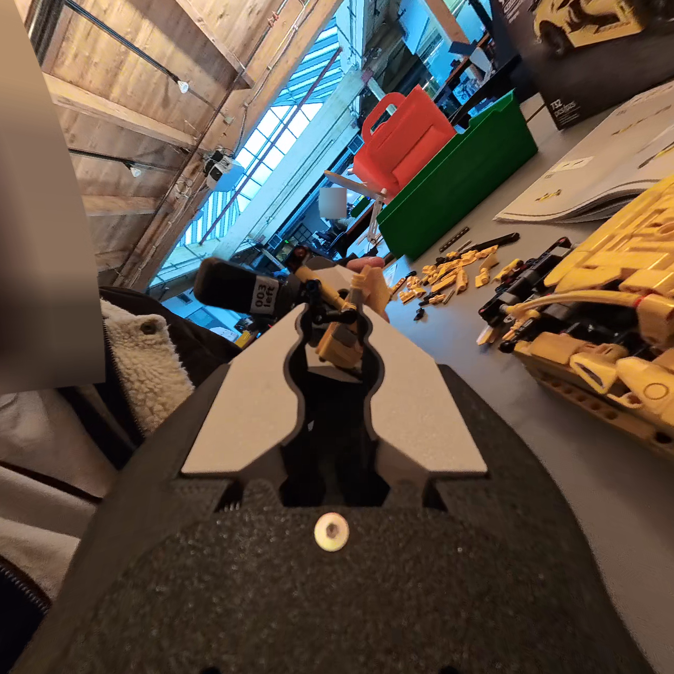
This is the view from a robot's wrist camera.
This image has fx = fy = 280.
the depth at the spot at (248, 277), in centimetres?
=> 27.5
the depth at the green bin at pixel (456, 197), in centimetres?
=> 50.8
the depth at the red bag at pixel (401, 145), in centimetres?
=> 95.4
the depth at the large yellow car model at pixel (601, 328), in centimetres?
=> 14.0
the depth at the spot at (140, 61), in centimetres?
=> 297.7
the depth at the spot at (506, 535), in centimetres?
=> 5.2
